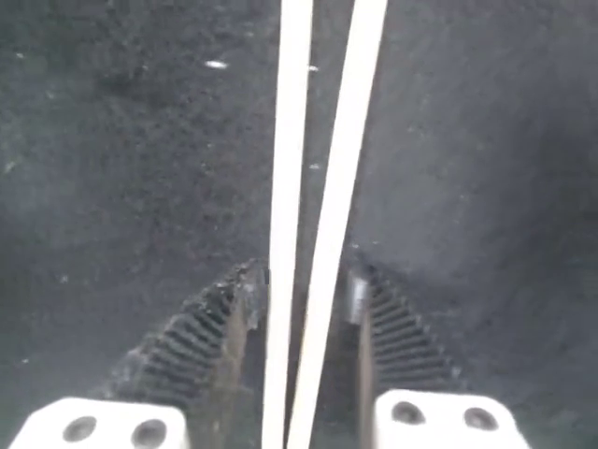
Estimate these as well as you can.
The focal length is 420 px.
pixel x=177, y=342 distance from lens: 9 cm
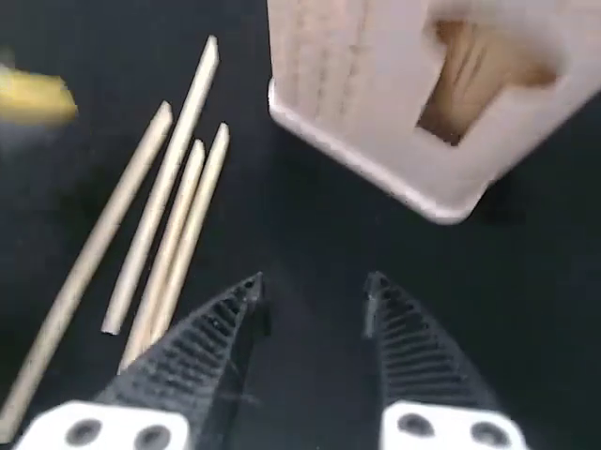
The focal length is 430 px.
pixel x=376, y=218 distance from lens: 23 cm
